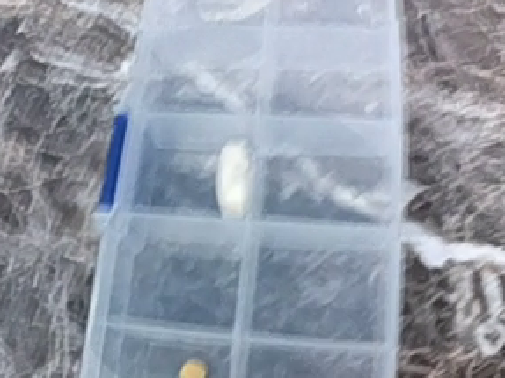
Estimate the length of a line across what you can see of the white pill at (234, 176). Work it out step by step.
Physical span ≈ 2.0 cm
Edges: (234, 141), (234, 217)
Apparent span = 217 - 141 = 76 px
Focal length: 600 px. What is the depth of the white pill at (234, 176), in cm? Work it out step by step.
Distance from the camera = focal length * physical span / apparent span = 600 * 2.0 / 76 = 15.8 cm
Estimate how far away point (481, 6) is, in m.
0.16
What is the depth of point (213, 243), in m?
0.15
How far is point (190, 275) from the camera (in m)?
0.15
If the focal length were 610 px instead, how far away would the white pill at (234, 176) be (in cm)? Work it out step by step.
Distance from the camera = focal length * physical span / apparent span = 610 * 2.0 / 76 = 16.1 cm
